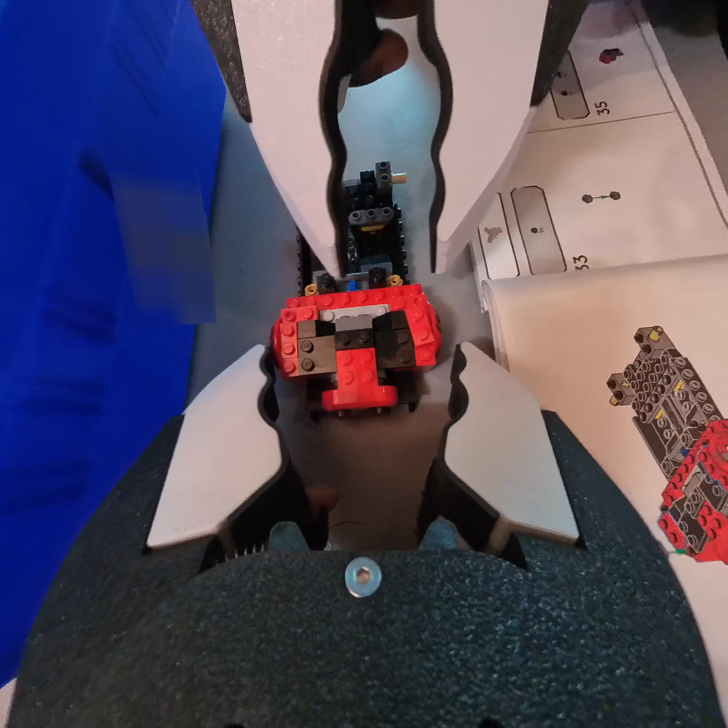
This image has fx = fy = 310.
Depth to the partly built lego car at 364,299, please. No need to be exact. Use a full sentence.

The distance between the lens and the partly built lego car at 364,299 is 0.14 meters.

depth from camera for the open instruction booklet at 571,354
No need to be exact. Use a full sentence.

Along the camera's viewing axis, the open instruction booklet at 571,354 is 0.13 meters out.

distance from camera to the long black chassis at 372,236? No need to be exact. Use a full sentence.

The long black chassis at 372,236 has a depth from the camera of 0.16 meters.

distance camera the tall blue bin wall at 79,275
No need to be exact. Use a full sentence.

The range from the camera to the tall blue bin wall at 79,275 is 0.09 meters.

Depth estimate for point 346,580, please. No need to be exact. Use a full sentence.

The distance from the camera to point 346,580 is 0.05 meters.

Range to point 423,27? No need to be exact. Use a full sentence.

Point 423,27 sits 0.08 meters from the camera.

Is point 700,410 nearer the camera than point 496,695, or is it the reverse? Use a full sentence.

Between point 700,410 and point 496,695, the lens is nearest to point 496,695.

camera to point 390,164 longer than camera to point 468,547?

yes

